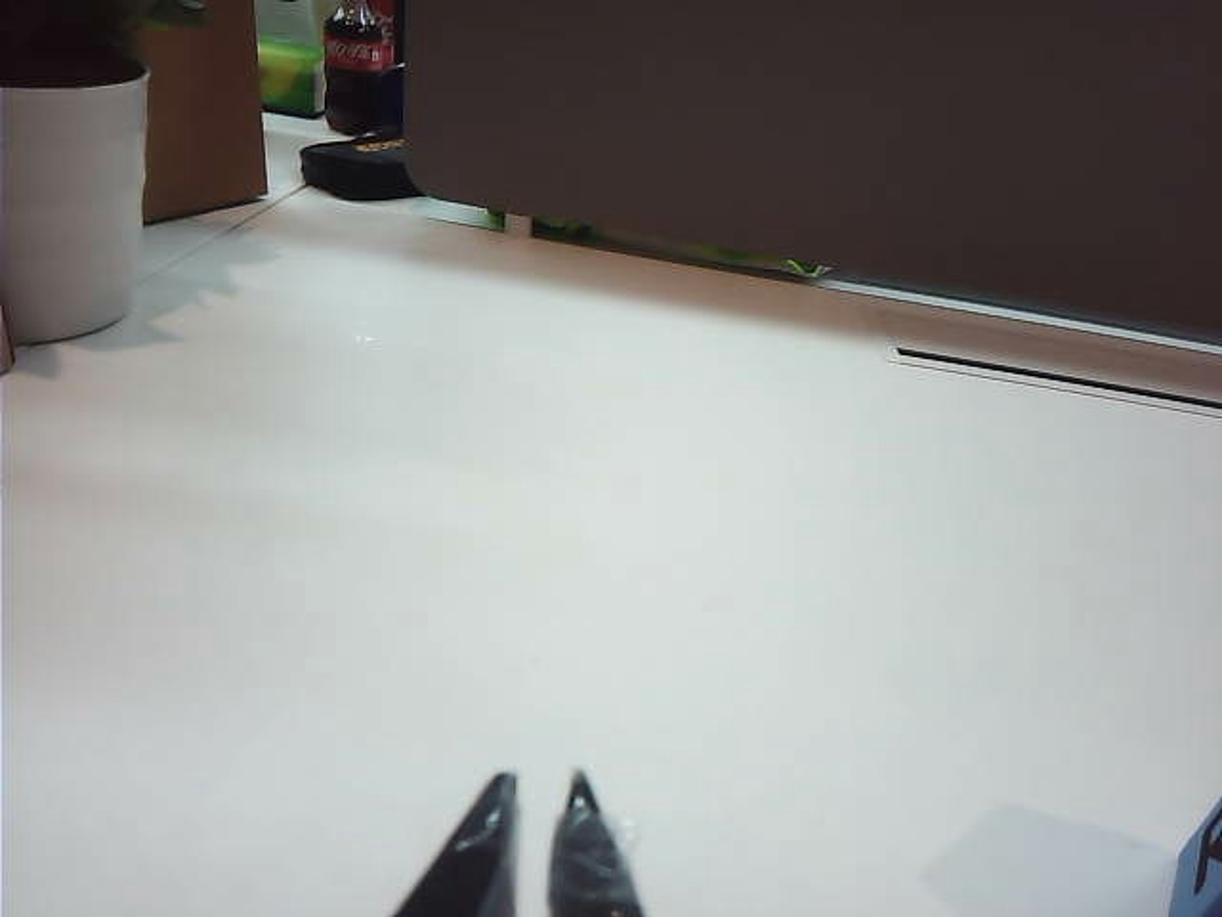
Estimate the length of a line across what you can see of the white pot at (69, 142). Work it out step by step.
Physical size ~ 14.0 cm
Edges: (73, 88), (73, 335)
Apparent size = 335 - 88 = 247 px
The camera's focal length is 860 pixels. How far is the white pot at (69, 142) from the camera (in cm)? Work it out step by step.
Depth = focal length * physical size / apparent size = 860 * 14.0 / 247 = 48.7 cm
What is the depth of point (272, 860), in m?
0.25
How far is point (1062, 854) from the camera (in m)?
0.29
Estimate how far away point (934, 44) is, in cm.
67.0
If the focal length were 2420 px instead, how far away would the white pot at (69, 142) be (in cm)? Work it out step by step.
Depth = focal length * physical size / apparent size = 2420 * 14.0 / 247 = 137.2 cm
